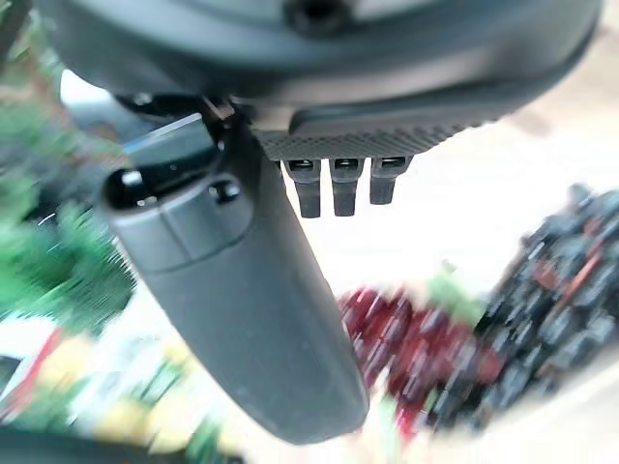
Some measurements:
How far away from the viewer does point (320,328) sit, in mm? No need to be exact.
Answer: 73
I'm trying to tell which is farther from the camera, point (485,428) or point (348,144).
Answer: point (485,428)
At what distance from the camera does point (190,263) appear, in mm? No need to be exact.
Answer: 56
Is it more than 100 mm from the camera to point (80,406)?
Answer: yep
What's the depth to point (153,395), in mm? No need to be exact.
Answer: 221
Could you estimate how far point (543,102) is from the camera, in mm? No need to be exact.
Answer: 227
